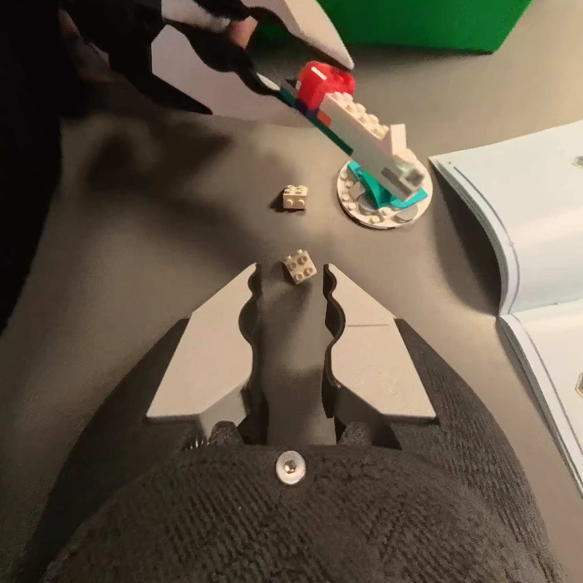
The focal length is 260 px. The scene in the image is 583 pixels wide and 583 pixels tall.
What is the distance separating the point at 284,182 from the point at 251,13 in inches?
3.46

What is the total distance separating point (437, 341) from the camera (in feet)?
0.49

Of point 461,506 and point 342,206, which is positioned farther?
point 342,206

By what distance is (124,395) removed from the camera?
0.224 feet

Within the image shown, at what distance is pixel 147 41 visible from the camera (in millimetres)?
138

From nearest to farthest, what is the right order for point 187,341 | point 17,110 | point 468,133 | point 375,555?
point 375,555 < point 187,341 < point 17,110 < point 468,133

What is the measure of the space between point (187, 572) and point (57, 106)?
308 mm

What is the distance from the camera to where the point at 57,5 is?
0.501ft

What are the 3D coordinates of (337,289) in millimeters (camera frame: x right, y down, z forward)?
(20, -1, 110)

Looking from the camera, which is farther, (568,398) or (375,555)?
(568,398)

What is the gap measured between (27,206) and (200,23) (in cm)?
16.1

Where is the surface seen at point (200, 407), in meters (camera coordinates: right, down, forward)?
(-0.023, 0.029, 0.065)

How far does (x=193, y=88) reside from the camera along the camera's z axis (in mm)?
138

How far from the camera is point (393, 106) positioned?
0.20 metres

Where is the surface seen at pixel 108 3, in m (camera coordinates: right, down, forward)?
(-0.092, -0.145, 0.128)

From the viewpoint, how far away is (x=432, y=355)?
0.08 metres

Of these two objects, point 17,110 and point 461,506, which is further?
point 17,110

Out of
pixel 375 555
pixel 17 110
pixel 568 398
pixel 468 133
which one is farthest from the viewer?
pixel 468 133

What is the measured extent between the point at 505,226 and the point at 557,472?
0.13 meters

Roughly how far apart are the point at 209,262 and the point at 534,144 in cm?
22.9

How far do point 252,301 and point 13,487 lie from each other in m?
0.17

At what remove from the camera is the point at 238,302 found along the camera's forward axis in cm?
10.3

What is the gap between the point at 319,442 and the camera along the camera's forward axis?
0.451 feet
